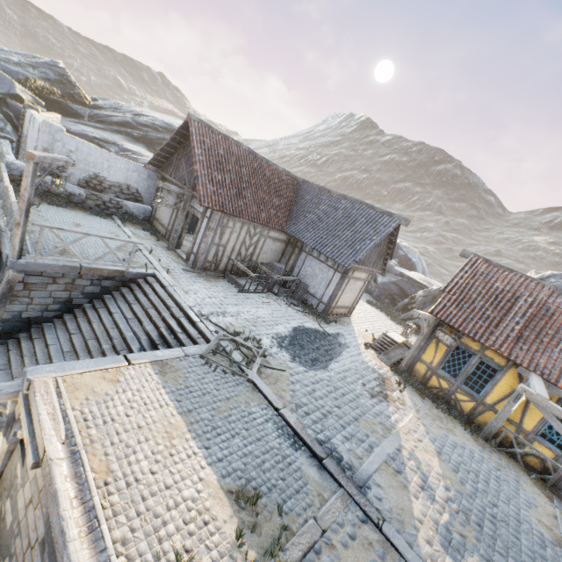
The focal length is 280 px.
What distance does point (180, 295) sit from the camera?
9.93 m

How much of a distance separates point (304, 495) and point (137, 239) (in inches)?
487

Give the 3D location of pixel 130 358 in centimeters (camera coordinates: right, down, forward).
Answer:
(-341, 176, 636)

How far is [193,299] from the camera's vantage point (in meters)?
10.2

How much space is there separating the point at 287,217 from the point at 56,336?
11.5 meters

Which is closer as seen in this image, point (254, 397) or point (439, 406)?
point (254, 397)

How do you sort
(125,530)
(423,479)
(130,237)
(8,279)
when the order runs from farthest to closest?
(130,237)
(8,279)
(423,479)
(125,530)

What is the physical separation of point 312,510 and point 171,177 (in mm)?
14179

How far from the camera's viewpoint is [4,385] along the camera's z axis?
4953mm

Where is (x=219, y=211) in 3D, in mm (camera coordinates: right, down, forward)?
(-2602, -2935, 11812)

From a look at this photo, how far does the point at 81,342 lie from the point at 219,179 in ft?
26.6

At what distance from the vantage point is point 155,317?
9156 mm

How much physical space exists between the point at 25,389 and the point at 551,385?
1376 centimetres

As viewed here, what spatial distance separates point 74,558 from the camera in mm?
3178

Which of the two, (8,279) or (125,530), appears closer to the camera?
(125,530)

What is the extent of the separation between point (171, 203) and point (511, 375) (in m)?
16.1

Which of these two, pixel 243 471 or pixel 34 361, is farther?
pixel 34 361

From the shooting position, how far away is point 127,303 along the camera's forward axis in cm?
978

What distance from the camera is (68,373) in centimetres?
536

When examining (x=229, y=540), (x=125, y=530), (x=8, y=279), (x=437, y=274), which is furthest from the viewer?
(x=437, y=274)

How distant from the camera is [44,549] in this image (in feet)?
13.1

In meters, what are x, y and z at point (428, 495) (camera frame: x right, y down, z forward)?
(3.36, 4.91, 6.43)

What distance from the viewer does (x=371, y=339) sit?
14555mm
